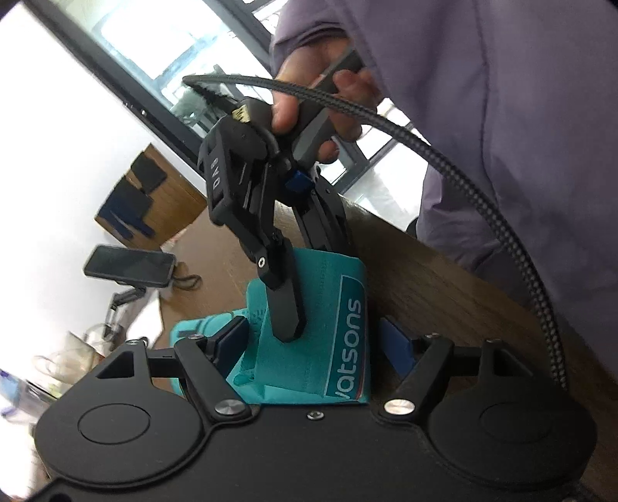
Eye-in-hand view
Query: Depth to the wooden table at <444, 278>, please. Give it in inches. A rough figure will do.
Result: About 6 in
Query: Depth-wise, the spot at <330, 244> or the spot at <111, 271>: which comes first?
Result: The spot at <330, 244>
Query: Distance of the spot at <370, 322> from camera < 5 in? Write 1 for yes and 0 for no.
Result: 0
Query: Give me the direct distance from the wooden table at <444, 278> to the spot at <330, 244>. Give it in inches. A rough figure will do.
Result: About 3 in
